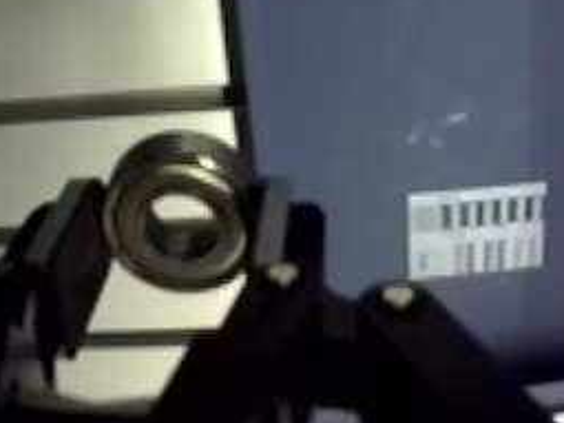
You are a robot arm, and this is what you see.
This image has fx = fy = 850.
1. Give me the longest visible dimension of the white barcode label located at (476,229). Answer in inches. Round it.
Roughly 2 in
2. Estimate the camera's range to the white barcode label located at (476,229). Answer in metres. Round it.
Roughly 0.30 m
